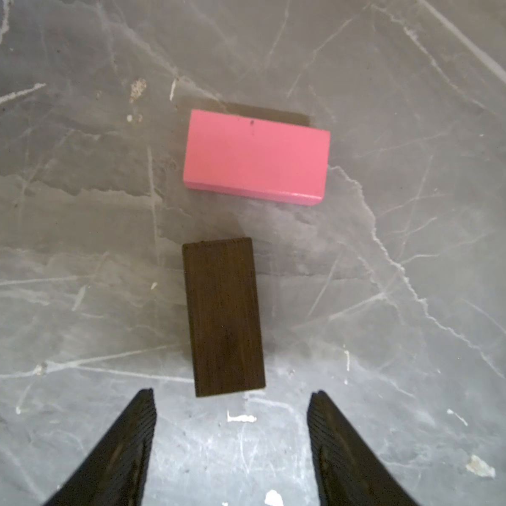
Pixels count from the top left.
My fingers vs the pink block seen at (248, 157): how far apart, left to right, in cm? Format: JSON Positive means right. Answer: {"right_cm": 0.9}
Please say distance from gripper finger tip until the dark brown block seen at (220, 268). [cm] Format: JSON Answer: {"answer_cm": 4.6}
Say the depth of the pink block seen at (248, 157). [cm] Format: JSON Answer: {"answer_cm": 11.8}
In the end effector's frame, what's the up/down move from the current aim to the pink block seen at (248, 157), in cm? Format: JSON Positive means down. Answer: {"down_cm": -6.5}
